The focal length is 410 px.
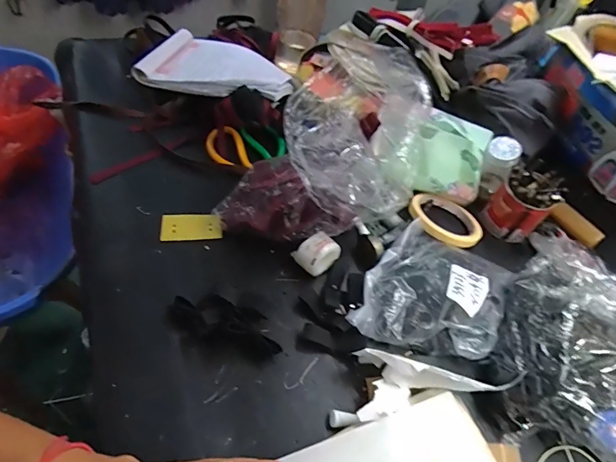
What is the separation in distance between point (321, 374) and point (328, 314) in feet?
0.197

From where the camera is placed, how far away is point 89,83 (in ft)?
2.239

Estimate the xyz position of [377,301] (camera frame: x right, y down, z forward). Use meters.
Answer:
(0.072, 0.074, 0.432)

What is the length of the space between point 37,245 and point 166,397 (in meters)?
0.516

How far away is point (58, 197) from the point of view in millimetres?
743

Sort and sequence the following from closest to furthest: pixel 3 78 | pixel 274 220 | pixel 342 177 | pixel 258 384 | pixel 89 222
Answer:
pixel 342 177
pixel 258 384
pixel 274 220
pixel 89 222
pixel 3 78

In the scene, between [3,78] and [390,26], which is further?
[3,78]

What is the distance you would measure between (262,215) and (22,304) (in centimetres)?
32.7

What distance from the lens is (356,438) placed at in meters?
0.326

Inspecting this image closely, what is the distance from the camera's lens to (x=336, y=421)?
364 millimetres

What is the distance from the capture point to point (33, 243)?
728mm

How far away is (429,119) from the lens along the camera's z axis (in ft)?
1.665

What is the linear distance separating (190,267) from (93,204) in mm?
154

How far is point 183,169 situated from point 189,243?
0.391 ft

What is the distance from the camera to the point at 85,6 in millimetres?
1400

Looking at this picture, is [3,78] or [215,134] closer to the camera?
[215,134]

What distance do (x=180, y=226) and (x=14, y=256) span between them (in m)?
0.448

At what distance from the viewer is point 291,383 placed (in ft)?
1.274

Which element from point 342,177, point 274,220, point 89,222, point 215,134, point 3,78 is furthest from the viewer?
point 3,78

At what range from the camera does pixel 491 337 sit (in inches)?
15.96

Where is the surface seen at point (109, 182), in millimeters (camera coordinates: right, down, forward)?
(-246, -60, 508)

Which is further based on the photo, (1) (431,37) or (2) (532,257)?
(1) (431,37)

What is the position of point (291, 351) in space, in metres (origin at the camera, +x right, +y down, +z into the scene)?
(-0.016, 0.121, 0.411)
